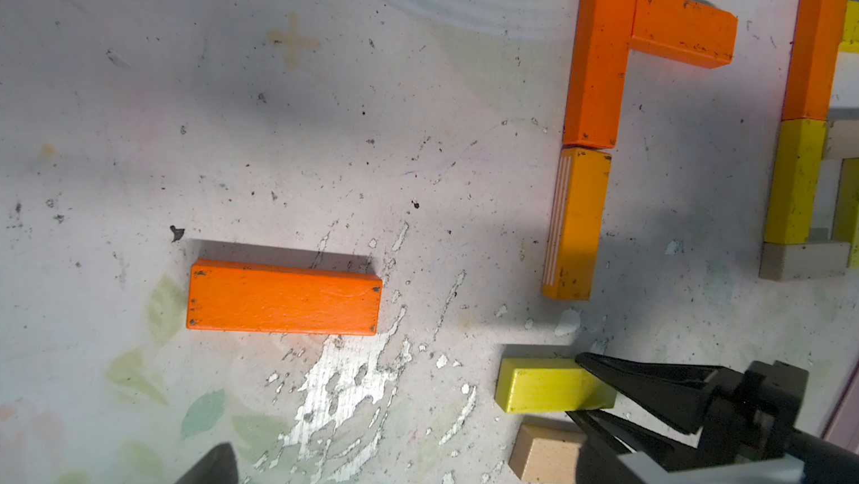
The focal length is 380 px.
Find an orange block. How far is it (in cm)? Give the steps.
Location: (244, 298)
Endpoints: (190, 293), (378, 310)
Size in pixels = √((378 − 190)² + (310 − 293)²) = 189 px
Real size ≈ 8.7 cm
Depth = focal length × real size ÷ size in pixels = 380 × 8.7 ÷ 189 = 17.5 cm
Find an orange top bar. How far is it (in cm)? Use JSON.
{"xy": [684, 32], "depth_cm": 23.4}
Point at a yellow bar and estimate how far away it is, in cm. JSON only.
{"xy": [800, 144], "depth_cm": 28.2}
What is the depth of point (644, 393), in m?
0.22
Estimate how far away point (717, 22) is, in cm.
24.1
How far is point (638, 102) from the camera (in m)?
0.25
